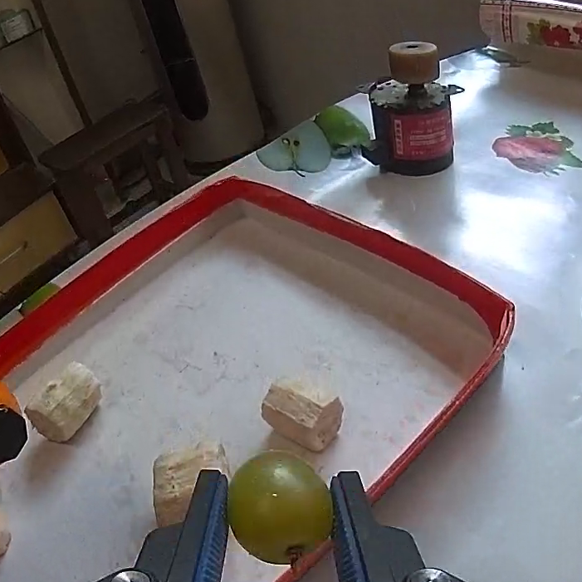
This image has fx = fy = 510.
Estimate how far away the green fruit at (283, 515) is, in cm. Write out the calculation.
Real size ≈ 2.6 cm
Edge pixels: (245, 462), (311, 553)
Apparent size = √((311 - 245)² + (553 - 462)²) = 112 px
Distance from the camera = focal length × real size / apparent size = 510 × 2.6 / 112 = 11.8 cm
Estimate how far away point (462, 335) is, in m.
0.23
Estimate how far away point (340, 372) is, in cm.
23.5
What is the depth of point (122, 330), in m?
0.29
